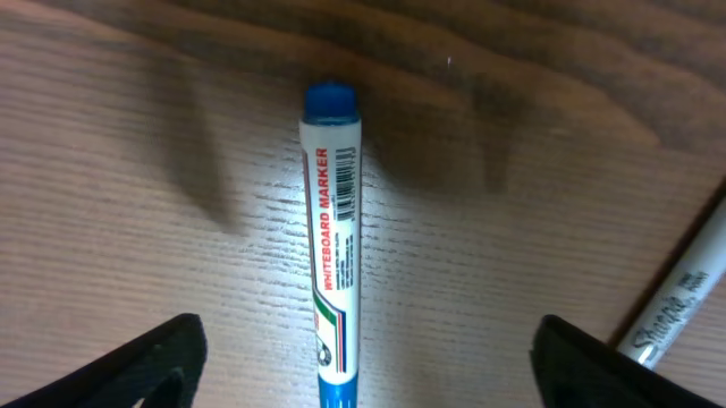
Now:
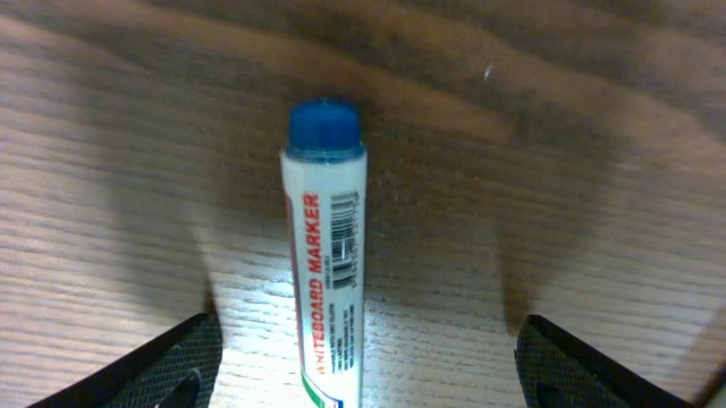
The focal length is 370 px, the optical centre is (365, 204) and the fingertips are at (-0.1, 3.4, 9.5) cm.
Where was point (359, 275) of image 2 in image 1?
[356, 212]
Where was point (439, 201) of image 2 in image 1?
[416, 158]
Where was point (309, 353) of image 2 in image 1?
[319, 272]
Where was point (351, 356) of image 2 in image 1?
[351, 276]
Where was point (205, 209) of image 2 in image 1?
[238, 165]
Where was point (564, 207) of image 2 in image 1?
[512, 164]
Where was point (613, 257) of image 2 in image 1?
[552, 204]
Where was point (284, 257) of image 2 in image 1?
[299, 203]
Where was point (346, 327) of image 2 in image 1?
[347, 251]
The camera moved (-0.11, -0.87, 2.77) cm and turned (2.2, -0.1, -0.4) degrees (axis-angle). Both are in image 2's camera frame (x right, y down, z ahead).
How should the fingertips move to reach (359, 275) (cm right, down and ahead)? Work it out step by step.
Same point in image 1: (356, 212)
Lens distortion: small
Without the rotation = (356, 212) rotated by (-2.2, 0.1, 0.4) degrees = (357, 226)
Shift in y = 226 - 275 = -49 px
Pixels from centre = 226 - 204 = 22 px
Depth = (focal length · move down - pixels from centre · move ahead) / shift = (370 · (-0.87) - 22 · 2.77) / (-49) = (-321.9 - 60.94) / (-49) = -382.84 / (-49) = 7.8 cm
Right of the camera = (x - centre x) · depth / focal length = (359 - 365) · 7.8 / 370 = -0.1 cm
Down from the camera = (y - centre y) · depth / focal length = (275 - 204) · 7.8 / 370 = 1.5 cm
Offset = (right, down, depth) - fingertips = (-0.1, 1.5, 7.8) - (-0.1, 3.4, 9.5) = (0.0, -1.9, -1.7) cm
Is that point where the fingertips would close? no
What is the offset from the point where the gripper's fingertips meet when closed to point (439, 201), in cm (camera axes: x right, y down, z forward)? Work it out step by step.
Same point in image 1: (416, 158)
Lens distortion: small
Without the rotation = (416, 158) rotated by (-2.2, 0.1, 0.4) degrees = (417, 173)
Shift in y = 173 - 201 = -28 px
Pixels from centre = 173 - 204 = -31 px
Depth = (focal length · move down - pixels from centre · move ahead) / shift = (370 · (-0.87) - (-31) · 2.77) / (-28) = (-321.9 - (-85.87)) / (-28) = -236.03 / (-28) = 8.4 cm
Right of the camera = (x - centre x) · depth / focal length = (439 - 365) · 8.4 / 370 = 1.7 cm
Down from the camera = (y - centre y) · depth / focal length = (201 - 204) · 8.4 / 370 = -0.1 cm
Offset = (right, down, depth) - fingertips = (1.7, -0.1, 8.4) - (-0.1, 3.4, 9.5) = (1.8, -3.5, -1.1) cm
Is that point where the fingertips would close? no
